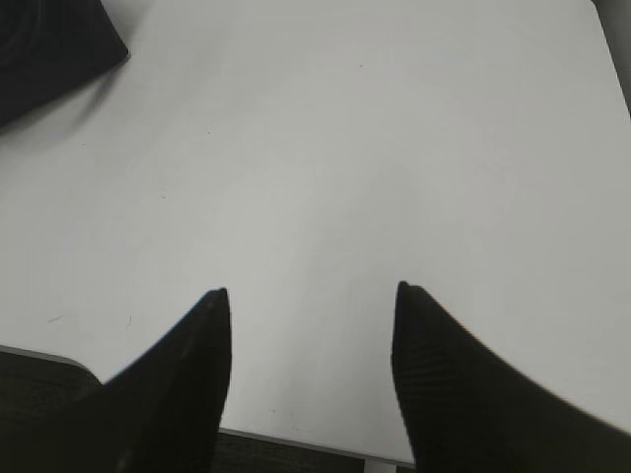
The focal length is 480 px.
Question: What's the z-distance of pixel <509, 105> from the camera? Reply in plain English.
Answer: Approximately 19.8 inches.

Question: Of pixel <242, 243> and pixel <531, 32>, which is a longer way from the camera? Reply in plain English.
Answer: My answer is pixel <531, 32>.

Question: What depth does the camera see pixel <105, 237> at? Reply in plain English.
Answer: I'd estimate 14.9 inches.

